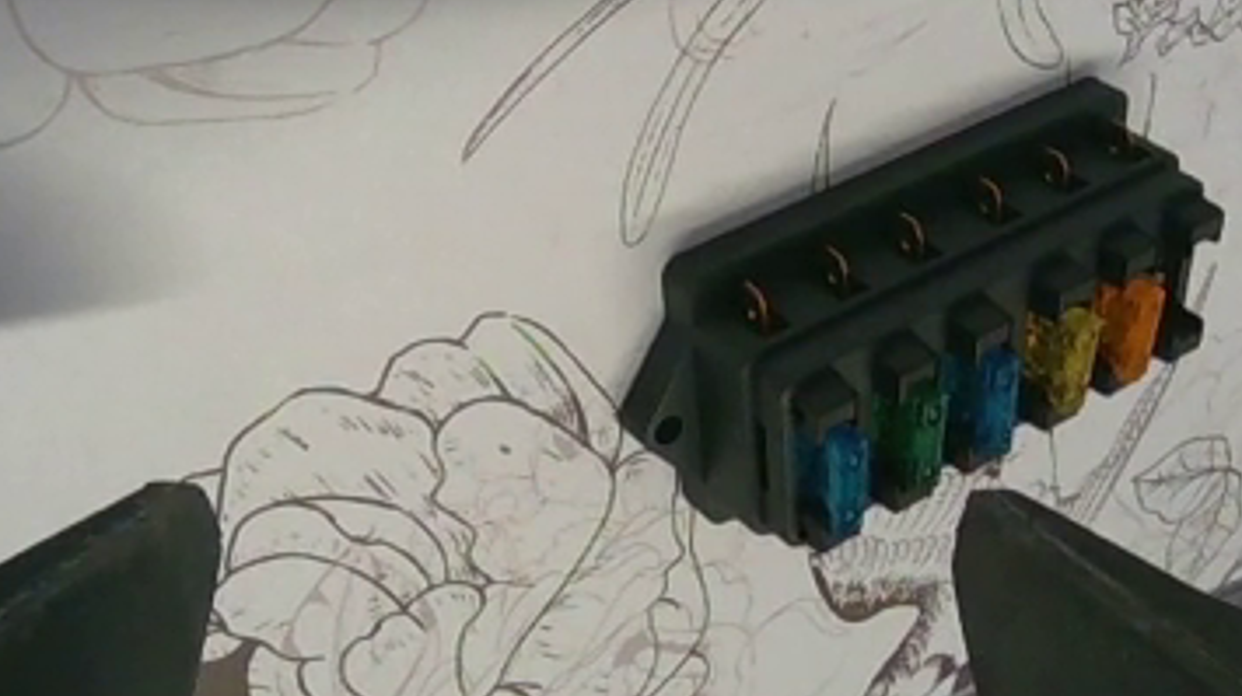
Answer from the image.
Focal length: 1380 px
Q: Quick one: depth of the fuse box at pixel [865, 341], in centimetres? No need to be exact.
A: ~21 centimetres.
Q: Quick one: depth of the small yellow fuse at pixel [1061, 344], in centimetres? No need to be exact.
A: ~22 centimetres.
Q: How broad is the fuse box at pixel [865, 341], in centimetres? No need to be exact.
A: ~5 centimetres.
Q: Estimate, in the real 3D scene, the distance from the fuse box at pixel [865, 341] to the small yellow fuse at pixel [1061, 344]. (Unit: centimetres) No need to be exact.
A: ~4 centimetres.
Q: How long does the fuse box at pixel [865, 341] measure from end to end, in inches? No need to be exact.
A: ~4 inches.
